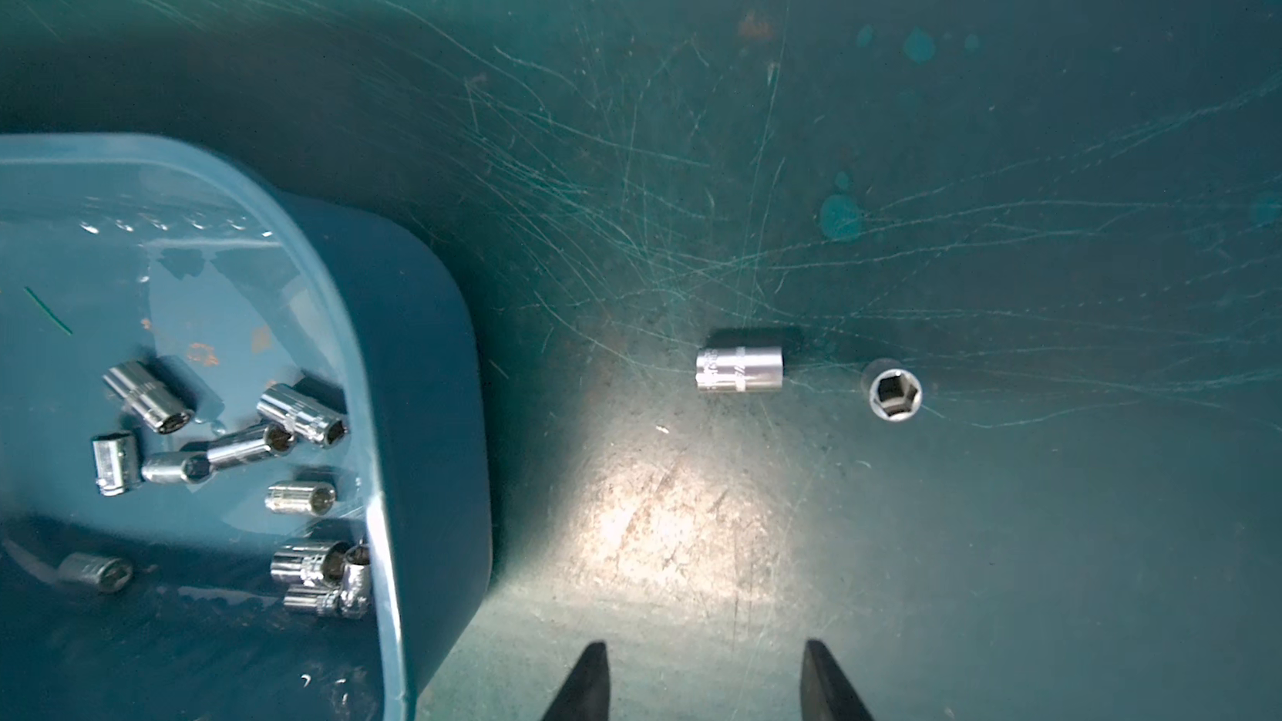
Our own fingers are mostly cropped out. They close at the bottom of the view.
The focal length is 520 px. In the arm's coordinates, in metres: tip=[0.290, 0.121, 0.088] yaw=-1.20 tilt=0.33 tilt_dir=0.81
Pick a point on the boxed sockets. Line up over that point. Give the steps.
Boxed sockets: pixel (290, 431)
Spot straight below the gripper: (741, 520)
Error right in the image ≈ -0.163 m
Error up in the image ≈ 0.024 m
Image right, in the arm's axes = (cos(yaw), sin(yaw)) = (cos(-1.20), sin(-1.20)) = (0.362, -0.932)
Image up, in the arm's axes = (-sin(yaw), cos(yaw)) = (0.932, 0.362)
Move = error right * image right + error up * image up = -0.163 * (0.362, -0.932) + 0.024 * (0.932, 0.362) = (-0.037, 0.161) m
Target = tip + move = (0.290, 0.121) + (-0.037, 0.161) = (0.253, 0.282) m
Distance to move = sqrt((-0.037)^2 + 0.161^2) = 0.165 m
Already lined up (within 0.02 m)? 0.165 >= 0.02, so no
